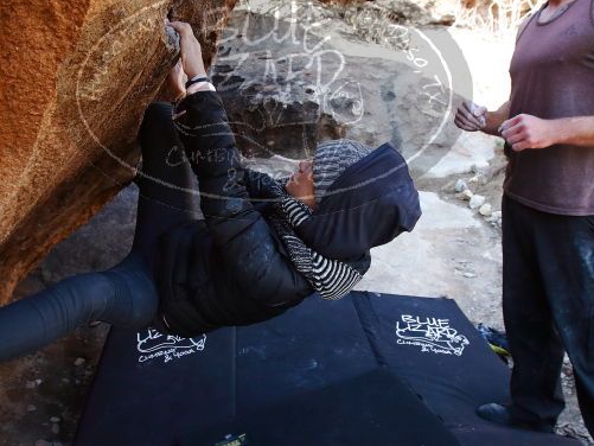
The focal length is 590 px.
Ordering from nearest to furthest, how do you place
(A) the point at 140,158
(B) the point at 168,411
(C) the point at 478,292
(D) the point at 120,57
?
(D) the point at 120,57
(B) the point at 168,411
(A) the point at 140,158
(C) the point at 478,292

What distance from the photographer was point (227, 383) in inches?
92.0

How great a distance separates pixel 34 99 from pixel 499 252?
3.17m

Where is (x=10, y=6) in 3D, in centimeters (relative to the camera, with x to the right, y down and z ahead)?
(-61, -46, 122)

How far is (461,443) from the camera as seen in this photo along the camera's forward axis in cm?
209

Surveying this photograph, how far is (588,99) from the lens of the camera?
1.72m

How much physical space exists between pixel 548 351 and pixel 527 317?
14 centimetres

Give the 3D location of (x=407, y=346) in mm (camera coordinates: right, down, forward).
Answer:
(490, 554, 2691)

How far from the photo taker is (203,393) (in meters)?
2.28

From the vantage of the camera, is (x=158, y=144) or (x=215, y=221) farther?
(x=158, y=144)

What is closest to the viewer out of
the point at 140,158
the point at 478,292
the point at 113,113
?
the point at 113,113

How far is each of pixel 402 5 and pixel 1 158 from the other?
13.7ft

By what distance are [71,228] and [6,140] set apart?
109 cm

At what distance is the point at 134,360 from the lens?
7.96 feet

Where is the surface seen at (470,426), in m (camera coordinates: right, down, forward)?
(0.63, 0.74, 2.20)

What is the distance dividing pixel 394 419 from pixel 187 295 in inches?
35.0

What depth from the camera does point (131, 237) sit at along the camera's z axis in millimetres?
3253

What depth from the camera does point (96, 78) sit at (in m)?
1.47

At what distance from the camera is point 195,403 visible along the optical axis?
7.29ft

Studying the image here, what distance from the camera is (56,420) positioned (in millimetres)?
2252

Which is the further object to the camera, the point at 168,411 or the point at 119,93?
the point at 168,411

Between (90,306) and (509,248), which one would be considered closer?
(90,306)

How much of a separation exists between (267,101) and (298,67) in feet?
5.49
